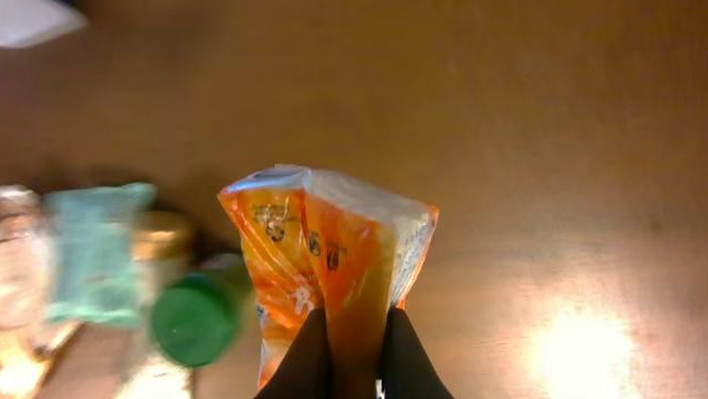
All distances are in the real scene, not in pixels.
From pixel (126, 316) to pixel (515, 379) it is 351 millimetres.
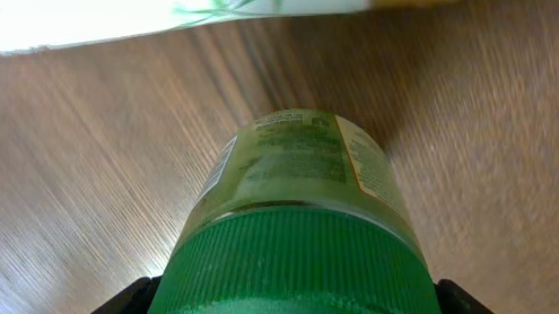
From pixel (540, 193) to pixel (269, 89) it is 128 millimetres.
